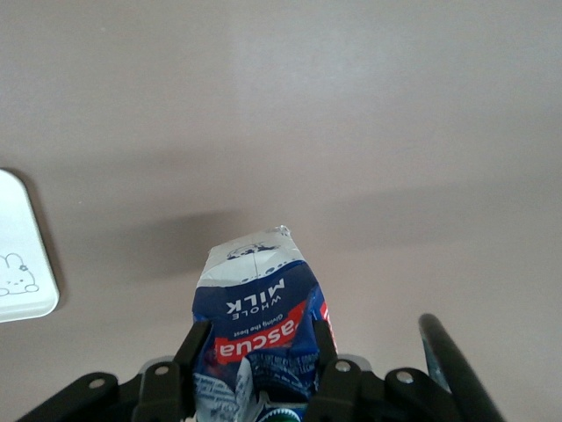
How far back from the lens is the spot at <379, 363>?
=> 0.606 meters
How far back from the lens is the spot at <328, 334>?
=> 0.142 meters
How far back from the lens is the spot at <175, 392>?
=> 0.100 meters
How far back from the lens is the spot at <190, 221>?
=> 0.490 meters
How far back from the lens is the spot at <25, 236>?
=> 0.464 meters
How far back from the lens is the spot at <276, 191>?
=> 0.490 meters
